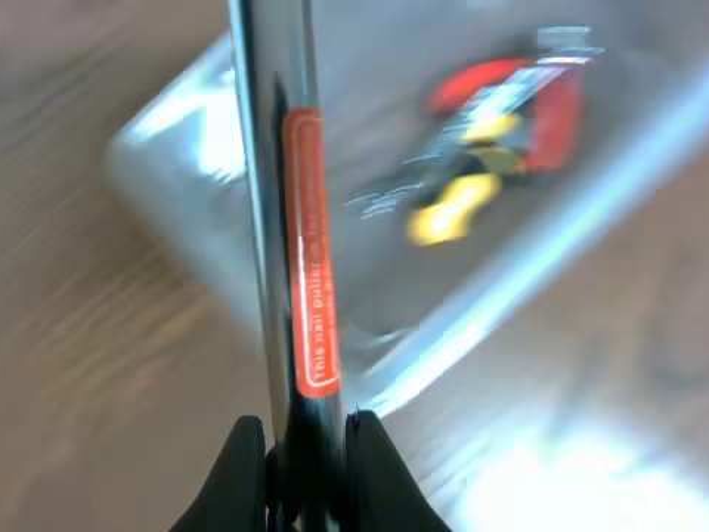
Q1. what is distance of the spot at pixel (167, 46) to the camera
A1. 34.5 centimeters

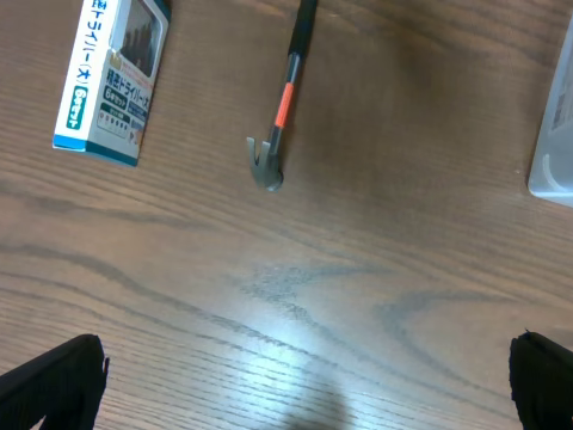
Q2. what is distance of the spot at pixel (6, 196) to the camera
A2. 33.9 centimeters

